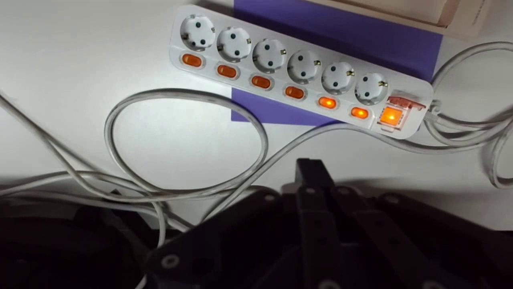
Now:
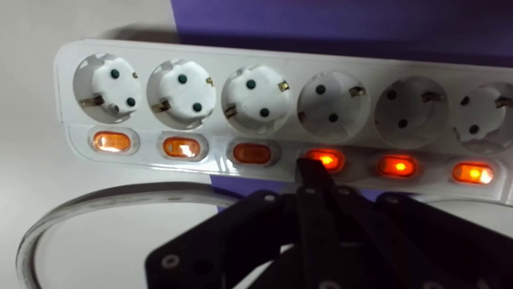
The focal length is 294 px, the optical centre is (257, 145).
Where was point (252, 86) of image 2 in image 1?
[267, 48]
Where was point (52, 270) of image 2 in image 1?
[125, 130]
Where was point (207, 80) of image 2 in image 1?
[247, 40]
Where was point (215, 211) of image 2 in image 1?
[229, 112]
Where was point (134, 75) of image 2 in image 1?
[212, 29]
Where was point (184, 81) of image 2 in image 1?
[233, 37]
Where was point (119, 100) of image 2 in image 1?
[197, 39]
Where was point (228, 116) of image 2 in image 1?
[253, 60]
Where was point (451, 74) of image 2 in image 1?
[359, 64]
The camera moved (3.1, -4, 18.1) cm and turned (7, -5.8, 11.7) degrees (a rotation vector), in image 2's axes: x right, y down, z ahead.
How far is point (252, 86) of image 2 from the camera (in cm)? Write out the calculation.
Same point in image 1: (267, 48)
Lens distortion: small
Corrected for the turn = (267, 48) rotated by (-7, 5.8, -11.7) degrees = (280, 83)
Disparity in x = 280 - 252 = 28 px
Pixels from centre = 280 - 257 = 23 px
Depth = (focal length * move right - pixels from centre * move ahead) / disparity = (294 * 3.1 - 23 * 18.1) / 28 = (911.4 - 416.3) / 28 = 495.1 / 28 = 17.7 cm
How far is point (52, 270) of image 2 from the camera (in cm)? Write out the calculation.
Same point in image 1: (125, 130)
Lens distortion: small
Corrected for the turn = (125, 130) rotated by (-7, 5.8, -11.7) degrees = (162, 189)
Disparity in x = 162 - 52 = 110 px
Pixels from centre = 162 - 257 = -95 px
Depth = (focal length * move right - pixels from centre * move ahead) / disparity = (294 * 3.1 - (-95) * 18.1) / 110 = (911.4 - (-1719.5)) / 110 = 2630.9 / 110 = 23.9 cm
